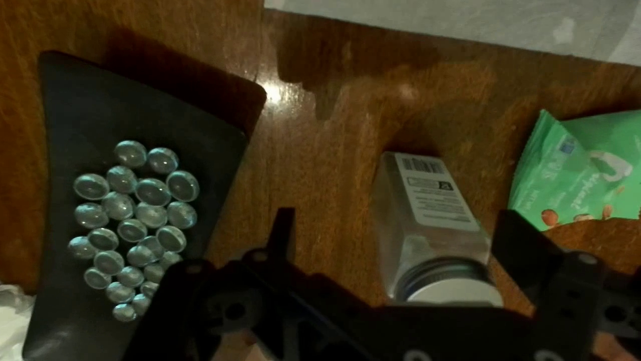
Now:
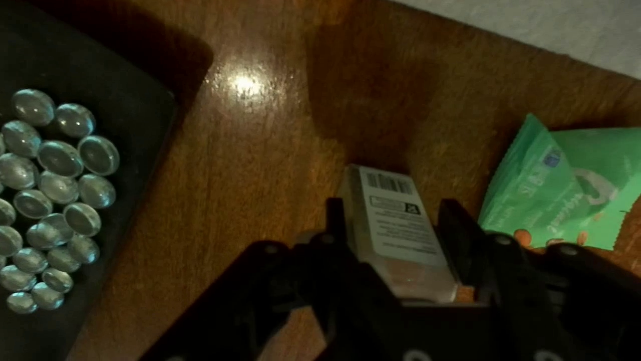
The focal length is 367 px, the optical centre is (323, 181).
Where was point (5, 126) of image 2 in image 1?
[109, 171]
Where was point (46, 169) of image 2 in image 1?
[141, 201]
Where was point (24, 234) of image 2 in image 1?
[125, 256]
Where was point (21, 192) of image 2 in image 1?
[122, 222]
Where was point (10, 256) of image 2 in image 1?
[115, 275]
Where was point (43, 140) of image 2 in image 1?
[138, 179]
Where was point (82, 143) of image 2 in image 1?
[169, 178]
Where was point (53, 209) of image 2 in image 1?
[148, 233]
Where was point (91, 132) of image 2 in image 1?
[176, 168]
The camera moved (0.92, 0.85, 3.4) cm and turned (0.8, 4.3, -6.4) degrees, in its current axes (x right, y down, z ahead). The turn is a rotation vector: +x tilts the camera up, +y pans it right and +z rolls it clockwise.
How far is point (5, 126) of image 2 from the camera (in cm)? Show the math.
In image 1: (109, 171)
Lens distortion: small
Without the rotation = (109, 171) rotated by (-0.8, -4.3, 6.4) degrees = (73, 149)
Parallax in x = 73 - 5 = 68 px
Pixels from centre = 73 - 323 = -250 px
Depth = (focal length · move right - pixels from centre · move ahead) / parallax = (367 · 0.92 - (-250) · 3.4) / 68 = (337.64 - (-850)) / 68 = 1187.64 / 68 = 17.5 cm
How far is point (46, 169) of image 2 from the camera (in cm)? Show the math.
In image 1: (141, 201)
Lens distortion: small
Without the rotation = (141, 201) rotated by (-0.8, -4.3, 6.4) degrees = (104, 184)
Parallax in x = 104 - 46 = 58 px
Pixels from centre = 104 - 323 = -219 px
Depth = (focal length · move right - pixels from centre · move ahead) / parallax = (367 · 0.92 - (-219) · 3.4) / 58 = (337.64 - (-744.6)) / 58 = 1082.24 / 58 = 18.7 cm
